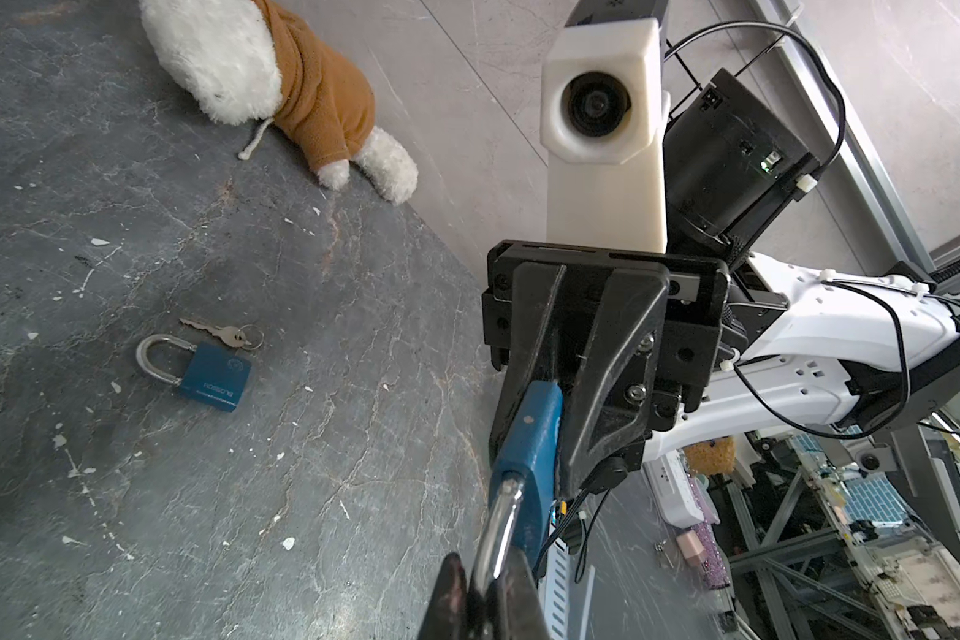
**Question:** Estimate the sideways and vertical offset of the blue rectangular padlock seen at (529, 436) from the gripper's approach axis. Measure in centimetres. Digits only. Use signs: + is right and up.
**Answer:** [1.2, 2.1]

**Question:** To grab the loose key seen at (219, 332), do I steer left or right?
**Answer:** left

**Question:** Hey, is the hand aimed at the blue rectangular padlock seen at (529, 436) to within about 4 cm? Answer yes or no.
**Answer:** yes

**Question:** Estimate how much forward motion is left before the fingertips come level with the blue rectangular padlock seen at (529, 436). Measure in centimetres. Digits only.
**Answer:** 2.4

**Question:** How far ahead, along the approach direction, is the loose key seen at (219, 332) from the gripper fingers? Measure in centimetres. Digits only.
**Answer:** 21.6

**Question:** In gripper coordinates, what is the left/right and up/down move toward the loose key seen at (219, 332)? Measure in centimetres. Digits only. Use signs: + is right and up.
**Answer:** [-19.3, -4.0]

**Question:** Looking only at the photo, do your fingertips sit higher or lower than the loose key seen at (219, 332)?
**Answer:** lower

